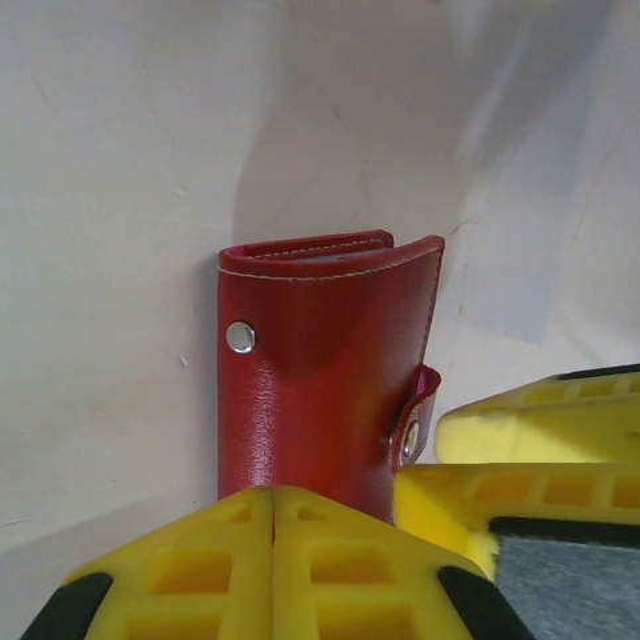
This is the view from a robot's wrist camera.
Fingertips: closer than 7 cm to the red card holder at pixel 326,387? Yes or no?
yes
